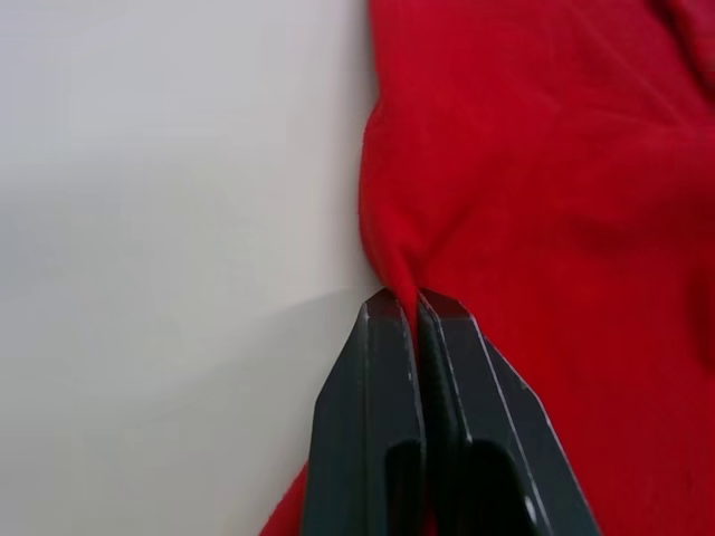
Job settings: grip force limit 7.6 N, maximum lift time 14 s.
Question: In this image, which is closer: the t-shirt at (549,191) or the point at (550,96)?
Answer: the t-shirt at (549,191)

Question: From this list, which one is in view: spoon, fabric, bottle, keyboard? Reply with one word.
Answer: Fabric

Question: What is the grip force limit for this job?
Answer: The grip force limit is 7.6 N.

Question: How far off is the point at (343,22) from whoever took this picture? Measure in cm.
Answer: around 13.7 centimeters

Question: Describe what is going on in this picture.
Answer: A dark two-fingered gripper is closed on the edge of a piece of red cloth. The cloth fills the right side of the view and lies over a plain, pale surface on the left.

Question: Is the point at (591,115) nearer the camera than the point at (307,170), or is it the reverse?
Answer: the point at (307,170)

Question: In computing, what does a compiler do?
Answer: Translates source code into machine code

